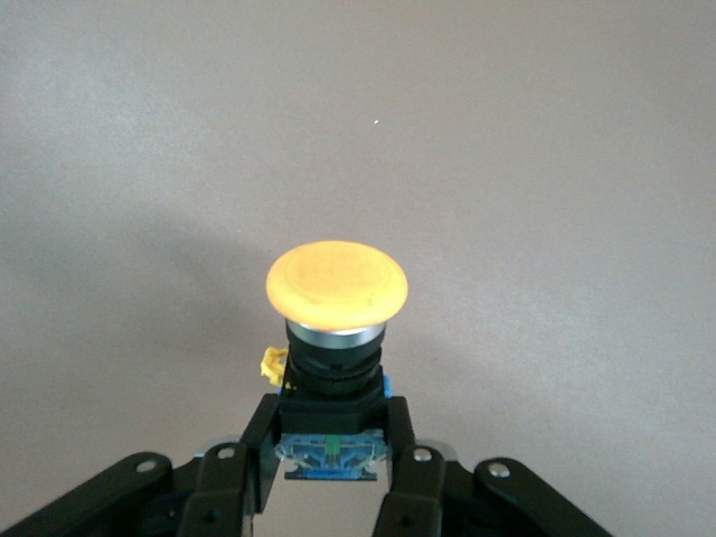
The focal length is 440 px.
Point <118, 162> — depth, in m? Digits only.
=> 0.259
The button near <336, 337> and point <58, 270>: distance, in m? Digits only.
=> 0.225
